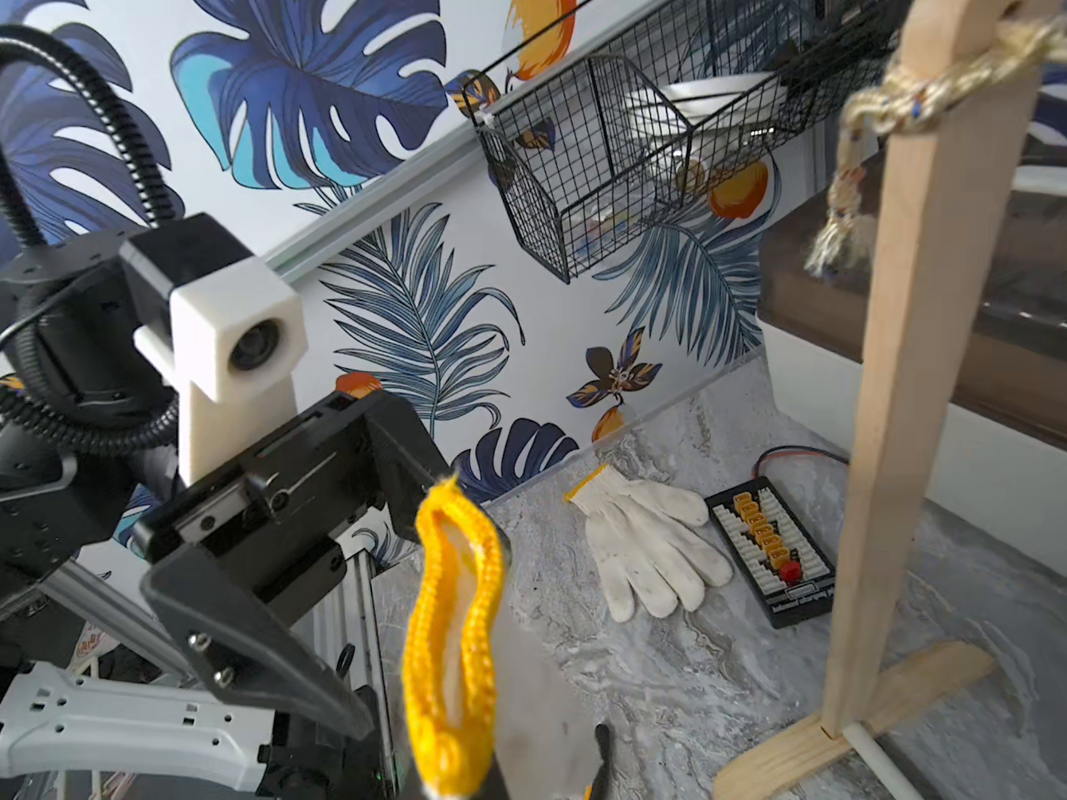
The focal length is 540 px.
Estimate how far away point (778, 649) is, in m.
0.468
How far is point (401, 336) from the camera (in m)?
0.629
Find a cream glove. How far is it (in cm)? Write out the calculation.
Location: (653, 558)
Edge pixels: (594, 558), (708, 514)
Size in the image = sqrt((708 - 594)^2 + (558 - 514)^2) = 122 px
Physical size: about 13.0 cm
Distance = focal length * physical size / size in the image = 540 * 13.0 / 122 = 57.5 cm
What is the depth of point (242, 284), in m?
0.161
